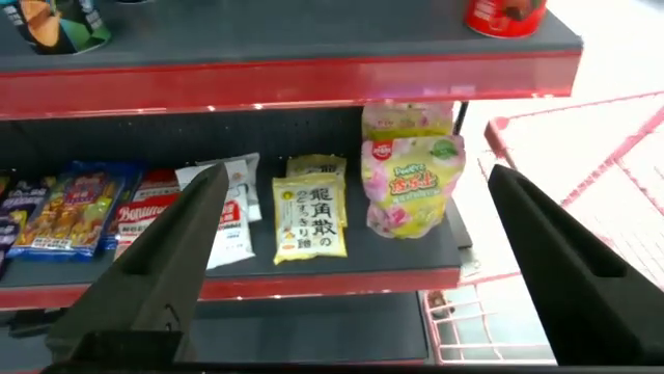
nearer item, the spot at (158, 104) vs the spot at (348, 210) = the spot at (158, 104)
camera-to-spot at (562, 320) distance = 85 millimetres
the spot at (45, 129) distance to camera = 708 millimetres
